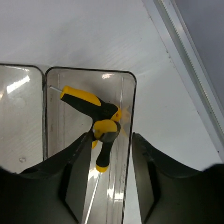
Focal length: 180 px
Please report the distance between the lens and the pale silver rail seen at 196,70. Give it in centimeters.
23.0
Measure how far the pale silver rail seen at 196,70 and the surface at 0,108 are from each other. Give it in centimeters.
23.9
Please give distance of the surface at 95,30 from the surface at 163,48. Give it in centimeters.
8.0
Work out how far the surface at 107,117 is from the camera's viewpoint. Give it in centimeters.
20.0
